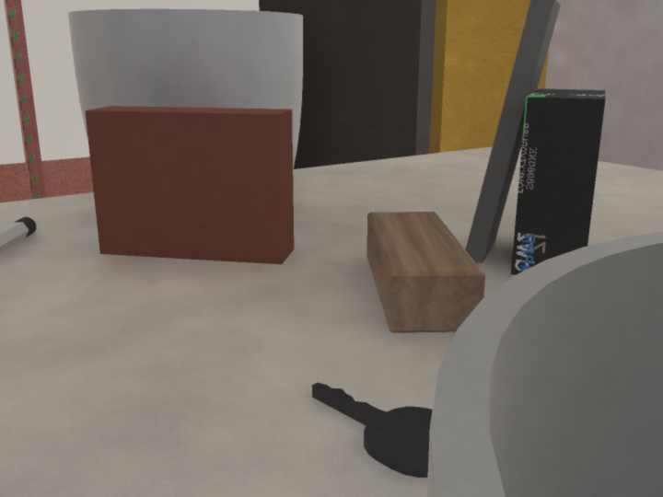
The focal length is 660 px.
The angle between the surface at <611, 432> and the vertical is 1 deg.
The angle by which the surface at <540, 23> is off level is 90 deg.
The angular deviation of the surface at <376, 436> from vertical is 90 deg.
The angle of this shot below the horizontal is 17 deg.
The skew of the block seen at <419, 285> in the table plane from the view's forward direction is 2 deg.
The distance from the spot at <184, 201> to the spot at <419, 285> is 0.137 m.
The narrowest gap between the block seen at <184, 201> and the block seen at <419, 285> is 0.039 m.
